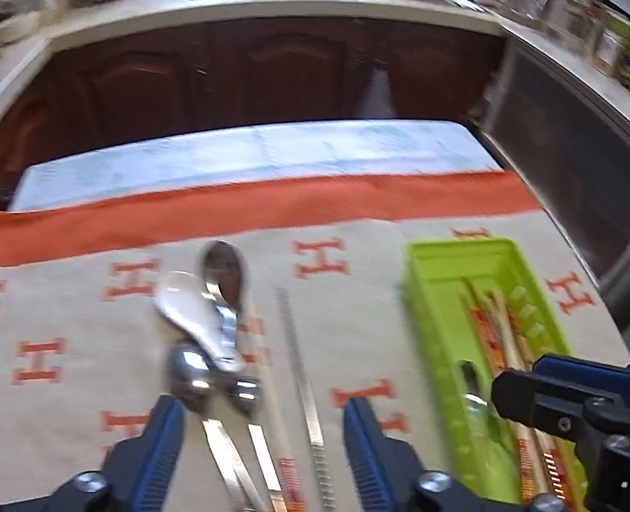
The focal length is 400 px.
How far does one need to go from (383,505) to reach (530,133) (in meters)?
1.00

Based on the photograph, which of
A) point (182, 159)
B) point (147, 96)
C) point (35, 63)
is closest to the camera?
point (182, 159)

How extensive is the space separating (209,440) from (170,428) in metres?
0.18

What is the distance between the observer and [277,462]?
0.801 feet

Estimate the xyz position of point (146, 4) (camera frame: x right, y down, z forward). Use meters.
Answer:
(-0.361, -0.593, 0.736)

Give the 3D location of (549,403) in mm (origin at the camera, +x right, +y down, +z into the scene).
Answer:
(106, 61, 147)

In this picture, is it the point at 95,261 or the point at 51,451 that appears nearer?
the point at 51,451

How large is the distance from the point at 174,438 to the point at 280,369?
201 mm

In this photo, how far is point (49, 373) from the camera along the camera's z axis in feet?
0.87

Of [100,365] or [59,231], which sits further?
[59,231]

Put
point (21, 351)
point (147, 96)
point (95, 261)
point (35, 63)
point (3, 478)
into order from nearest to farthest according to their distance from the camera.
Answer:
point (3, 478) < point (21, 351) < point (95, 261) < point (35, 63) < point (147, 96)

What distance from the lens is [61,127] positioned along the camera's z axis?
0.73 meters

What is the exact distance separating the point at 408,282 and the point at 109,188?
35.0cm

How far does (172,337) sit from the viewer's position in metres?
0.30

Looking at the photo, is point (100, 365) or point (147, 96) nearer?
point (100, 365)

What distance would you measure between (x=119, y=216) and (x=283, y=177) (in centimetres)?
18.3

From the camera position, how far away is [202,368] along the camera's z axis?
275mm

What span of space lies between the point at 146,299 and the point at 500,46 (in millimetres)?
1042

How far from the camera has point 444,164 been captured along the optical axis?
0.51 metres

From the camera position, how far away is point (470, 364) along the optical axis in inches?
11.44

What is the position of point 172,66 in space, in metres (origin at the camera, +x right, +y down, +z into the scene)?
(-0.295, -0.420, 0.768)

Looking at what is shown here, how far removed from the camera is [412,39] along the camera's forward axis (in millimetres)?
850

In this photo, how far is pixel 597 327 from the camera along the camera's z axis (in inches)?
13.35
